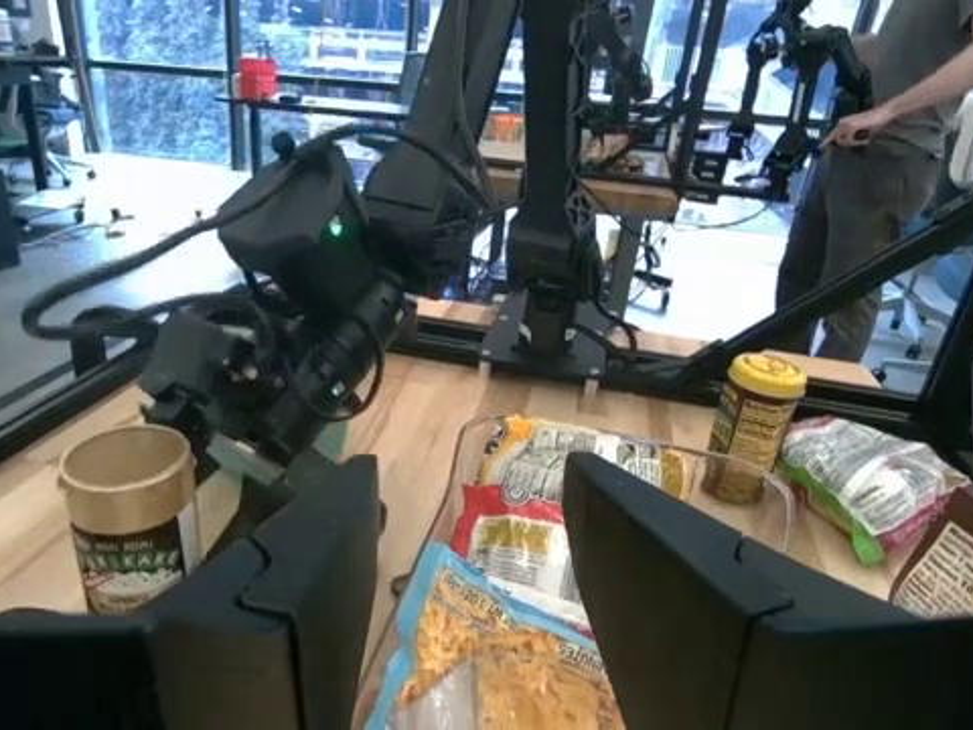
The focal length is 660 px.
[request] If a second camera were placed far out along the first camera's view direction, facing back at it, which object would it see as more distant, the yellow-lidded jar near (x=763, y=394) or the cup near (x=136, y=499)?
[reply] the cup
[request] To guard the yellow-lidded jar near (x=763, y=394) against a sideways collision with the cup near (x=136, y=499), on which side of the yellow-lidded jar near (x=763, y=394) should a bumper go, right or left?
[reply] left
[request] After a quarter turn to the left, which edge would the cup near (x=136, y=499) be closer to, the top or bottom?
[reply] bottom
